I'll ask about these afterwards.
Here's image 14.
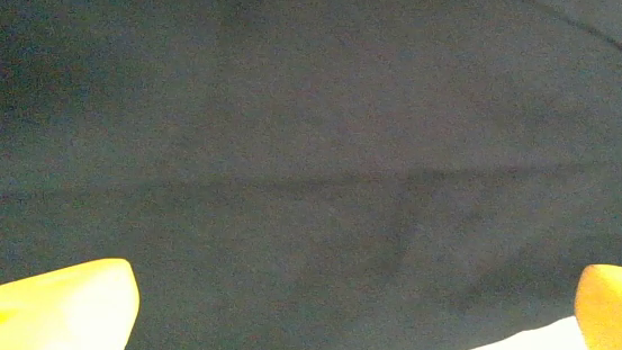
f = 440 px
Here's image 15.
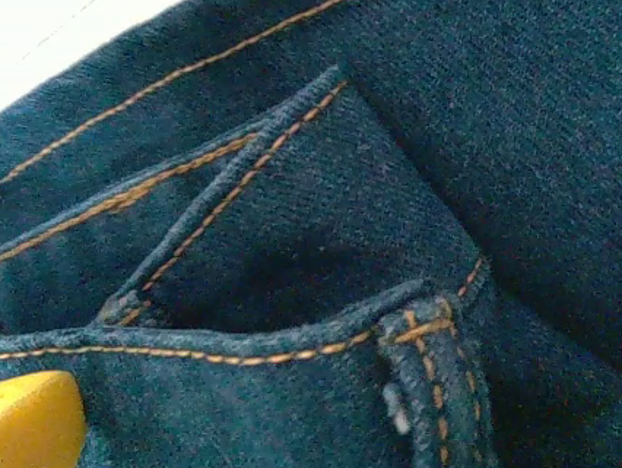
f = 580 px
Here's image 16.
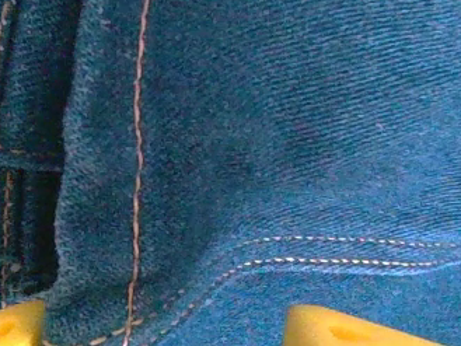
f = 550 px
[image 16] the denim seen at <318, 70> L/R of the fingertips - Right.
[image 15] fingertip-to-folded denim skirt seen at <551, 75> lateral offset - Right: 4 centimeters.
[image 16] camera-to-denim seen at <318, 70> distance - 10 centimeters.
